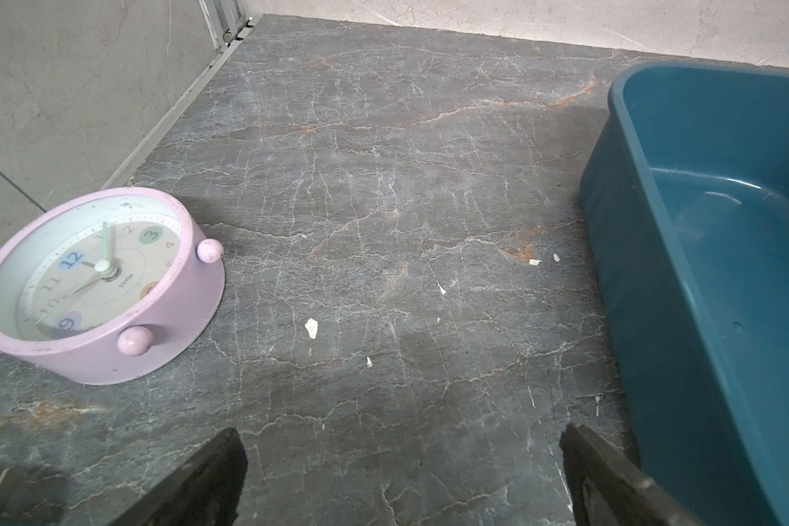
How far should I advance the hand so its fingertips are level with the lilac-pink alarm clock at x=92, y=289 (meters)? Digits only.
0.065
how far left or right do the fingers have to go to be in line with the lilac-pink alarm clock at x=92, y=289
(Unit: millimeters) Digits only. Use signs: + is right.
-141
